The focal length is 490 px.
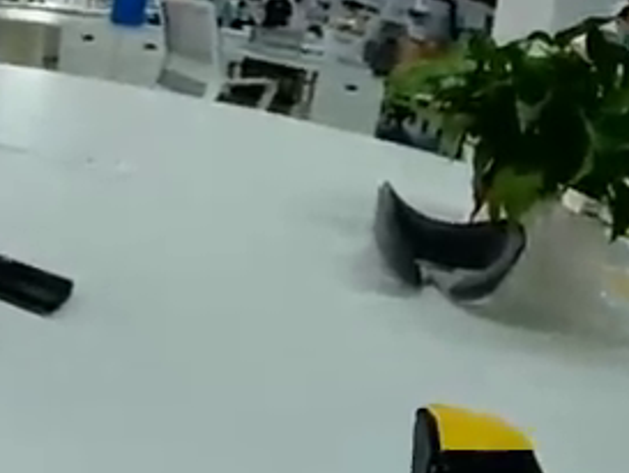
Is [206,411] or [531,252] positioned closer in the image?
[206,411]

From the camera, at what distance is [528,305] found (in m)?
0.49

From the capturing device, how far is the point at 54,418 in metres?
0.23

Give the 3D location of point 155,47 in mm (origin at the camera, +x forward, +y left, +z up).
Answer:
(2410, 839, 1039)

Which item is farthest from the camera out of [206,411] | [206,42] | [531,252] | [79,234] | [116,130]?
[206,42]

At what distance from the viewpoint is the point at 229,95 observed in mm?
2198

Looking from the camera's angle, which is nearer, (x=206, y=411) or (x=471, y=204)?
(x=206, y=411)

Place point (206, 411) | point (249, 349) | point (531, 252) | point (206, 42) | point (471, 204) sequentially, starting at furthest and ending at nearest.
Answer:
1. point (206, 42)
2. point (471, 204)
3. point (531, 252)
4. point (249, 349)
5. point (206, 411)

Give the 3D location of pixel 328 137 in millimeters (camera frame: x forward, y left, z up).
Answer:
(1008, -33, 204)

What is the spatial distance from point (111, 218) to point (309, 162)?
0.41 metres

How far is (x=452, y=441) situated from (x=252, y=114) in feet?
3.30

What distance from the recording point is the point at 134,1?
3.06 meters

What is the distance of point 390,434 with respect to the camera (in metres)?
0.30

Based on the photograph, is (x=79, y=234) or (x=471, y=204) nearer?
(x=79, y=234)

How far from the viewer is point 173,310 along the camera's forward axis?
14.12 inches

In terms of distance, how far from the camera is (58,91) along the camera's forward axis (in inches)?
33.77

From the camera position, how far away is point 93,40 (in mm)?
2405

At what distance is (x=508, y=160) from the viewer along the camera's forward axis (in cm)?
48.0

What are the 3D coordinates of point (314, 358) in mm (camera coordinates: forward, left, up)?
(356, -3, -90)

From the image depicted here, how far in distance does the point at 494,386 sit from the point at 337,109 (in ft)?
7.97

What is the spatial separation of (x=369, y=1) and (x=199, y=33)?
3.39m

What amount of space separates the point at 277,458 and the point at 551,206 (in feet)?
1.16

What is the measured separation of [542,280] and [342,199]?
307mm
